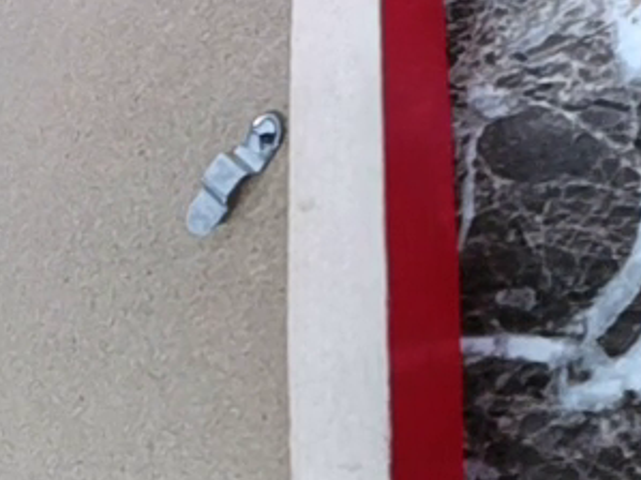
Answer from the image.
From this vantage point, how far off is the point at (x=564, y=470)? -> 9.0 centimeters
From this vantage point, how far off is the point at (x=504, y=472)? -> 9.5 centimeters
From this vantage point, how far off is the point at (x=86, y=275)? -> 14.7 centimeters
